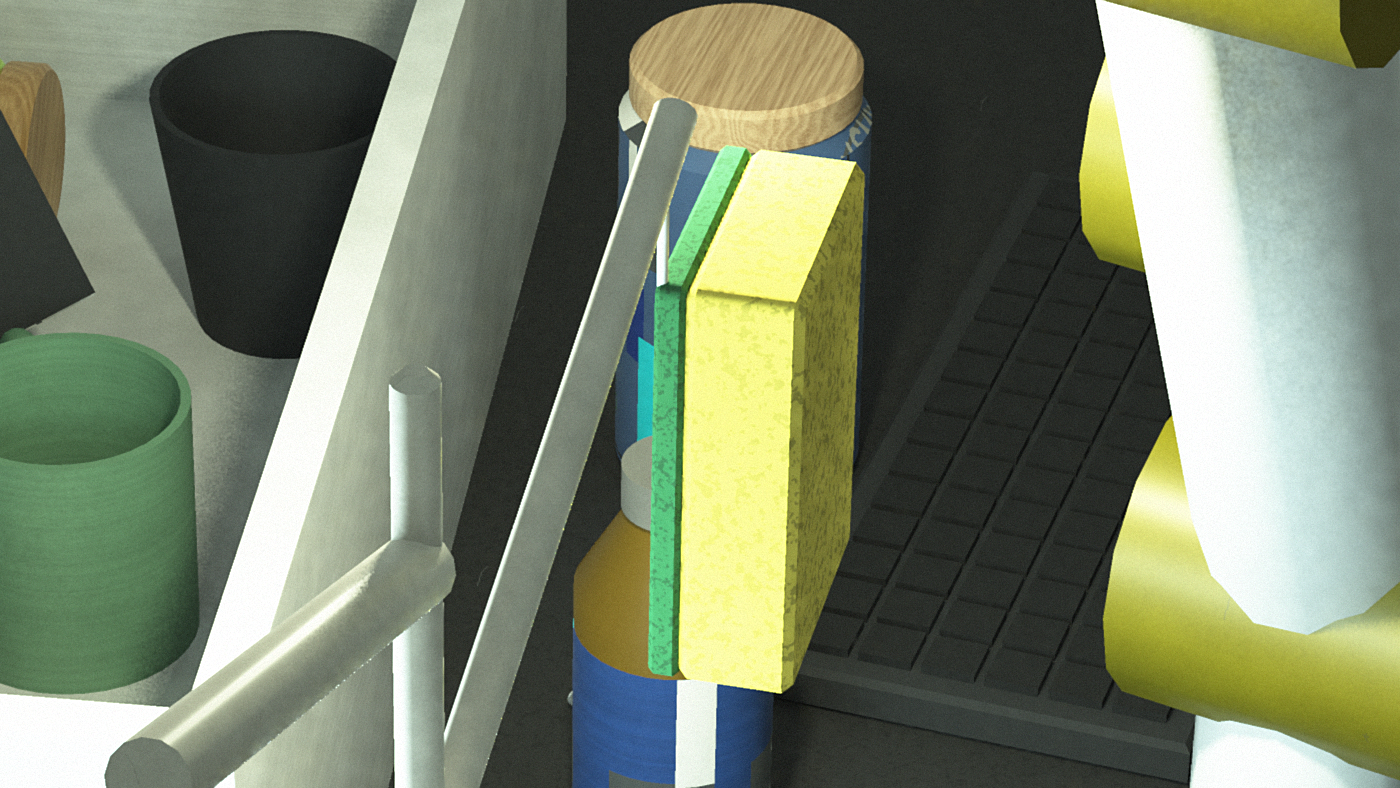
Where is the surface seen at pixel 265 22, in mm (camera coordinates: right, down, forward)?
(-148, -126, 1826)

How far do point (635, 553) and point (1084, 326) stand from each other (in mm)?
312

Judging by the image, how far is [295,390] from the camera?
138.5 cm

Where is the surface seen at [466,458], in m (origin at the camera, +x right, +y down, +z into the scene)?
(-0.072, 0.020, 1.647)

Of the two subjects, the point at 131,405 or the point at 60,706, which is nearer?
the point at 60,706

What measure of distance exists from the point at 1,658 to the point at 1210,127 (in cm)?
53.7

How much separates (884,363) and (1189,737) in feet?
0.77

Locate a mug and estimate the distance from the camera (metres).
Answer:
(97, 521), 1.525 metres

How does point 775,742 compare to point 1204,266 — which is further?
point 775,742

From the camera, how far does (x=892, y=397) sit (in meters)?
1.70

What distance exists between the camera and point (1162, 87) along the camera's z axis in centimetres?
113.1

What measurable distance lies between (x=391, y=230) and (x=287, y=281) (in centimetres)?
24.0

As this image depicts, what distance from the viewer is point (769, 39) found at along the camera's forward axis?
1.60 meters

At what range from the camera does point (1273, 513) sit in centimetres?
125.0

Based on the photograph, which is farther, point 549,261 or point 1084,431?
point 549,261

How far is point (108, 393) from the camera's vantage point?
158.2 cm

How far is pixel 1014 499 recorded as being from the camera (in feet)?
5.34

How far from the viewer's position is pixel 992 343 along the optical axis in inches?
66.91
